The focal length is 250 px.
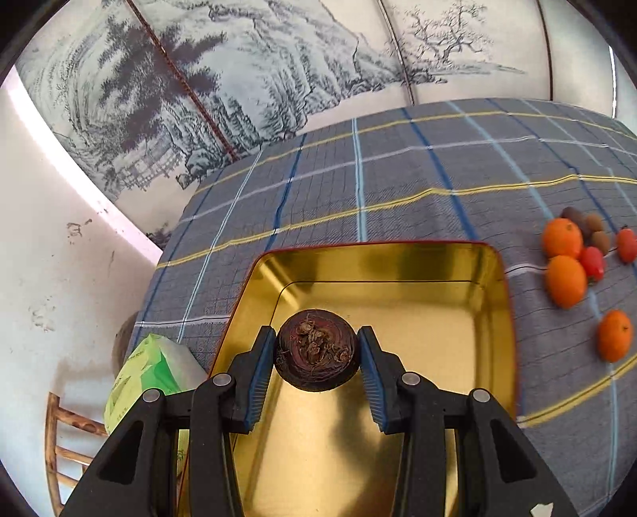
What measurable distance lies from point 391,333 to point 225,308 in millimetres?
166

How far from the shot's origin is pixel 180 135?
503mm

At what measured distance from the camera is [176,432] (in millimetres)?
59

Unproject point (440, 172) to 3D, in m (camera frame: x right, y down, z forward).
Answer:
(0.144, -0.115, 0.244)

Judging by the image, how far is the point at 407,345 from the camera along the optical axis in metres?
0.156

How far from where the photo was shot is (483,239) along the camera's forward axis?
176 millimetres

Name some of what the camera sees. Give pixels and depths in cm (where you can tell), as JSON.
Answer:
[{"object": "open gold tin", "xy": [494, 318], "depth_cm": 12.1}, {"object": "wooden chair", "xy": [51, 437]}, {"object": "dark brown water chestnut", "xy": [317, 353]}]

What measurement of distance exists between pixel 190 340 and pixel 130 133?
63.3 cm

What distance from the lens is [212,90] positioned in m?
0.427

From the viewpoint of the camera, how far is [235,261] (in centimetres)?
27.8

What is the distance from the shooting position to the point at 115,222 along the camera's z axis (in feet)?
2.232

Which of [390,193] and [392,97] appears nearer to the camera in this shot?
[390,193]

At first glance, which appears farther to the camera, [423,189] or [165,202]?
[165,202]

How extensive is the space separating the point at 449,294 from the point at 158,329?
32.7cm

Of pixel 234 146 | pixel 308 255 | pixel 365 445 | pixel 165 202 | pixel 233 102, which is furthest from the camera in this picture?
pixel 165 202

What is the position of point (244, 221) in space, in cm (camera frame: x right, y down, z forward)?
(-10.0, -6.7, 32.4)

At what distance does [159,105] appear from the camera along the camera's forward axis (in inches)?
16.46

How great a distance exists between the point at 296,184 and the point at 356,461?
0.327 meters
